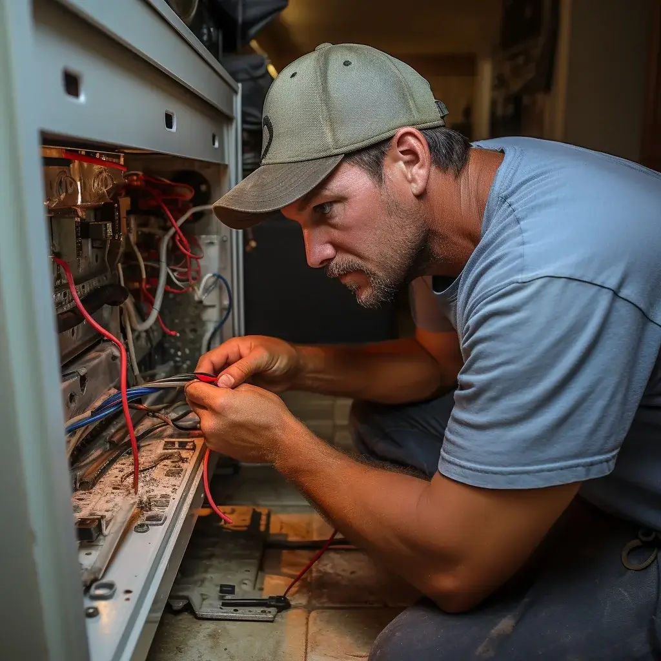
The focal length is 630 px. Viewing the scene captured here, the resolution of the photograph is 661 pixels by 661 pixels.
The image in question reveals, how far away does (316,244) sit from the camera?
3.17 ft

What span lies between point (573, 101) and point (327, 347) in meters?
1.63

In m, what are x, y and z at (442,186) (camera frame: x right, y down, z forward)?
(0.16, -0.21, 0.93)

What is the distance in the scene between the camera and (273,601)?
4.11 ft

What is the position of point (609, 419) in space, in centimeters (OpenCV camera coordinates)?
(34, 11, 77)

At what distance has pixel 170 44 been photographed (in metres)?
0.89

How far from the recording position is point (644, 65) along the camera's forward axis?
2.36m

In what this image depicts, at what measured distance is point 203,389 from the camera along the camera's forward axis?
98 centimetres

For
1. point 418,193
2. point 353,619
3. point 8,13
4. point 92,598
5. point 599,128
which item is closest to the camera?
point 8,13

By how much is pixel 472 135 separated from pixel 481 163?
215 cm

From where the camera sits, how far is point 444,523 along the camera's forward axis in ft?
2.70

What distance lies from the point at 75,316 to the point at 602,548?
2.98 ft

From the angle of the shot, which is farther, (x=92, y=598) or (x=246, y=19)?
(x=246, y=19)

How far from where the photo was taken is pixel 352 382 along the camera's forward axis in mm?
1430

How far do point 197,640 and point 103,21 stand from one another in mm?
1040

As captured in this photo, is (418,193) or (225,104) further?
(225,104)

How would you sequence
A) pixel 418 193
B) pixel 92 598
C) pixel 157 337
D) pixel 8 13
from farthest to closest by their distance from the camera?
pixel 157 337 → pixel 418 193 → pixel 92 598 → pixel 8 13

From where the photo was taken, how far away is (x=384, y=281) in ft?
3.21

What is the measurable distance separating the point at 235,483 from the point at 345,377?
559mm

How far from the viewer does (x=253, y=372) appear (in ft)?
3.95

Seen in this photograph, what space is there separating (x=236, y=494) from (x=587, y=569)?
3.24 feet

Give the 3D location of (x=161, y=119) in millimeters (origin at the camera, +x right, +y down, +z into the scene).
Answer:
(-234, -292, 875)

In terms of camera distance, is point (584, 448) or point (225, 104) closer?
point (584, 448)
